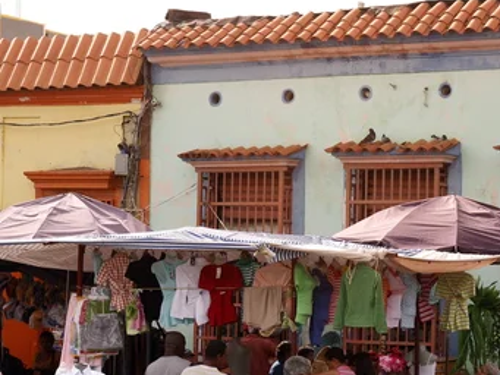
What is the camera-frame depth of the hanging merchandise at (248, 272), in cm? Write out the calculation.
Edge pixels: (241, 255), (252, 284)
Physical size across the line of sight ≈ 33.8 cm
Apparent size = √((252 - 241)² + (284 - 255)²) = 31 px
Focal length ≈ 1560 px
Distance = focal length · physical size / apparent size = 1560 · 33.8 / 31 = 1700.9 cm
